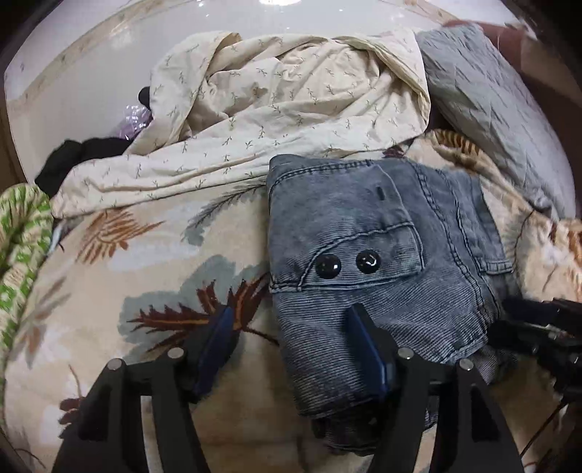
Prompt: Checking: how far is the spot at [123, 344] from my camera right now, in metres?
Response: I'd estimate 0.129 metres.

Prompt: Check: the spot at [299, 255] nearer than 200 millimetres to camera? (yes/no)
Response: yes

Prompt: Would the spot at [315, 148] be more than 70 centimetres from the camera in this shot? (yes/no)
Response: no

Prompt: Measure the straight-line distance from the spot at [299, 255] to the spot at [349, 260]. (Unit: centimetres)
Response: roughly 3.1 centimetres

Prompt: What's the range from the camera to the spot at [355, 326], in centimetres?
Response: 9.8 centimetres.

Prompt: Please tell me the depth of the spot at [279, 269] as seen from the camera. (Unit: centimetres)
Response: 13.8 centimetres from the camera.

